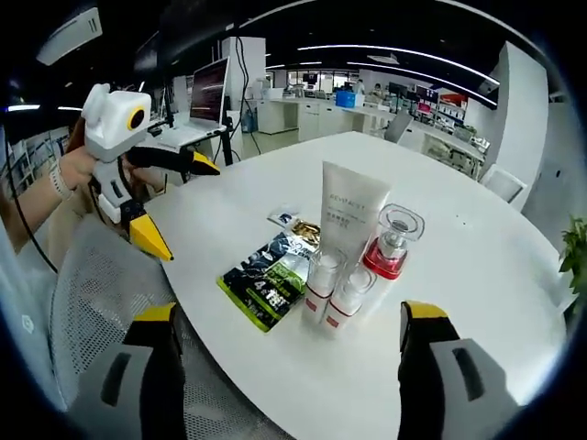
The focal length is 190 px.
<question>Depth to the red collar near (385,265), please.</question>
<answer>Maybe 14.3 centimetres.</answer>
<question>Pick the nearer of the white tube near (350,214) and the spot at (441,137).</question>
<answer>It's the white tube near (350,214).</answer>
<question>What's the distance from my viewpoint to the spot at (362,355)?</question>
<answer>Its depth is about 18.3 centimetres.</answer>
<question>Say whether the spot at (387,360) sits closer to the lens than the spot at (422,245) does. Yes or no?</question>
<answer>yes</answer>
<question>How far is it from the white tube near (350,214) over to the red collar near (385,265)?</question>
<answer>Roughly 5.3 centimetres.</answer>
<question>Quick one: depth of the spot at (245,118)?</question>
<answer>It's about 339.2 centimetres away.</answer>
<question>From where this photo was taken, how far away is the spot at (432,97)?</question>
<answer>The depth is 280.9 centimetres.</answer>
<question>what is distance of the spot at (271,218) to the camera</question>
<answer>Close to 39.1 centimetres.</answer>
